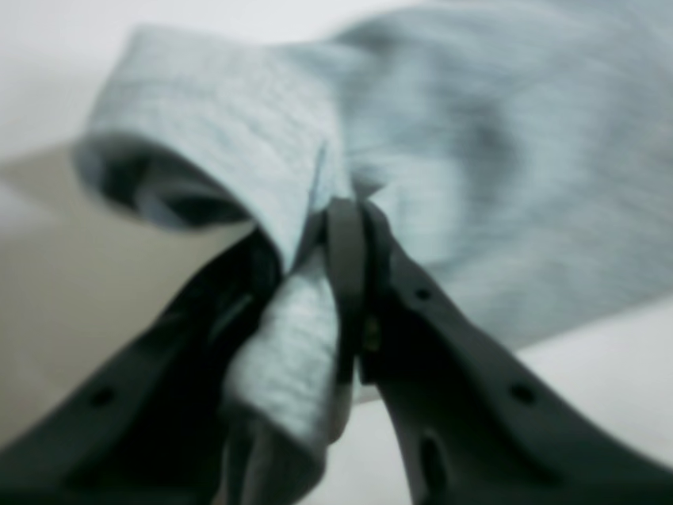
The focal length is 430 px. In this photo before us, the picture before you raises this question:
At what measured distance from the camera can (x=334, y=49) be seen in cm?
17.4

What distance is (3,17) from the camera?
0.560ft

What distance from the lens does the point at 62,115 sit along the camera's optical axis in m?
0.17

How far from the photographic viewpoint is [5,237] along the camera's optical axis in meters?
0.17

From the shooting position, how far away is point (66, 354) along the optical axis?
169 millimetres

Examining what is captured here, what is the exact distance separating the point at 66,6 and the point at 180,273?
0.396ft

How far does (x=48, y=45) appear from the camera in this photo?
172 millimetres

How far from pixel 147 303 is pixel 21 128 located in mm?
89

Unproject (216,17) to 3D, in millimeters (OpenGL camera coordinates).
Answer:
(-49, 97, -175)

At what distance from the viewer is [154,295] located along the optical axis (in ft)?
0.56

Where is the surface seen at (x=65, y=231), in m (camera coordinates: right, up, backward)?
(-0.110, 0.009, -0.170)

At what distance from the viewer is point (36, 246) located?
6.66 inches

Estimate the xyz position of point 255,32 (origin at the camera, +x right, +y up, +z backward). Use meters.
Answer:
(-0.033, 0.090, -0.175)

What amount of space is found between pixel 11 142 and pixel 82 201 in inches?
1.52

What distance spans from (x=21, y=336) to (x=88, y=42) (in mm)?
124

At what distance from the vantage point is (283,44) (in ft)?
0.58

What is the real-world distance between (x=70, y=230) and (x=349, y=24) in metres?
0.14
